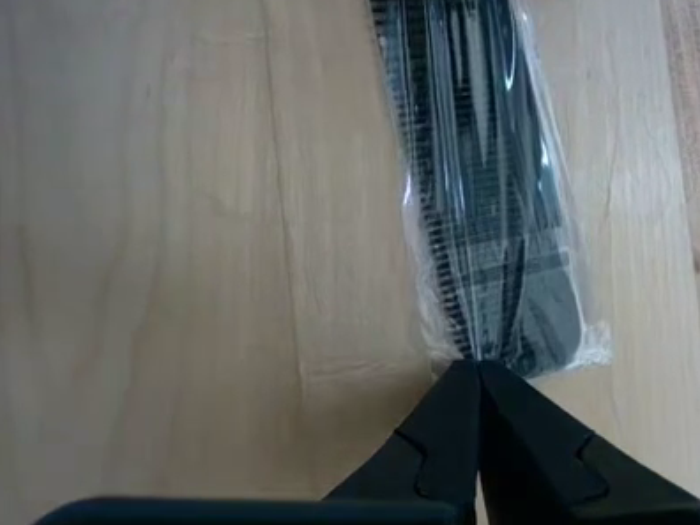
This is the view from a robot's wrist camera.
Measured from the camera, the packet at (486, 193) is 9 cm away.
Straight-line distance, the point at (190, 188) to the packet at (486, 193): 4 cm.
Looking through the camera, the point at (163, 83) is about 8 cm away.
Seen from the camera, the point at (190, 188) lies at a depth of 8 cm.
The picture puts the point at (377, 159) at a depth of 9 cm.
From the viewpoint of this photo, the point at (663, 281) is 10 cm away.
